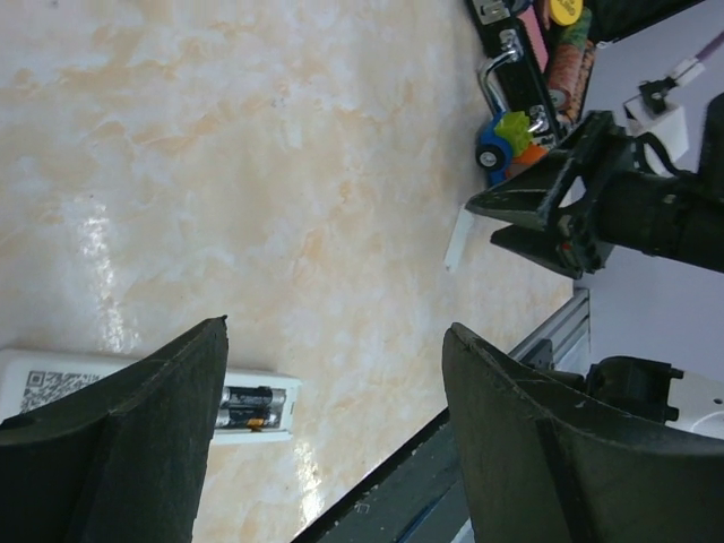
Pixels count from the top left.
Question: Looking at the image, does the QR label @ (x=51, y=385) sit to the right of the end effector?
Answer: no

